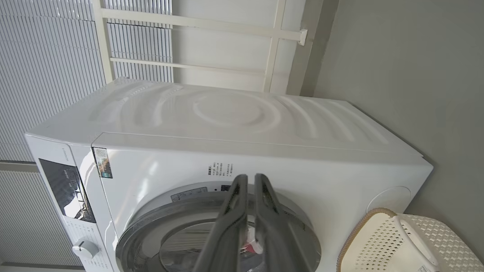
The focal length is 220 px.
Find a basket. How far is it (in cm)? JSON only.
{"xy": [451, 253], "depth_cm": 37.6}
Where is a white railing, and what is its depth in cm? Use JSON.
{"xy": [209, 24], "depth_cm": 110.6}
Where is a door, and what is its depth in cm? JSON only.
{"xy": [137, 239], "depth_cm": 46.2}
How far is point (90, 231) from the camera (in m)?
0.50
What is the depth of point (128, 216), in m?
0.48
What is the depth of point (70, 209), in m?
0.46
